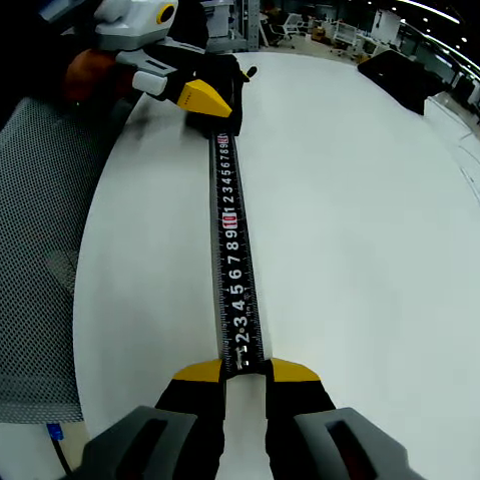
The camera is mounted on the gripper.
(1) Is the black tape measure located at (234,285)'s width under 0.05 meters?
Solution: yes
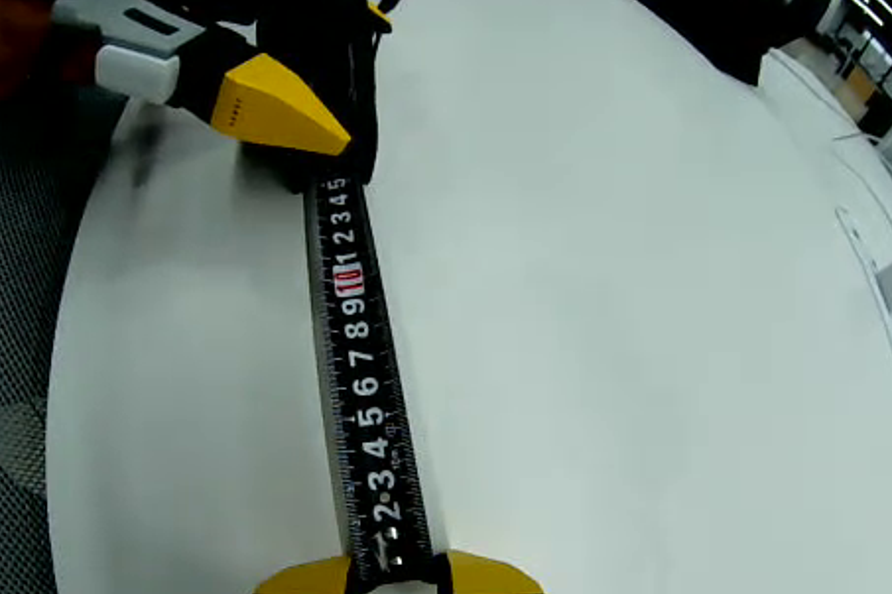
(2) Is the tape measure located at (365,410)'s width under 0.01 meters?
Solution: no
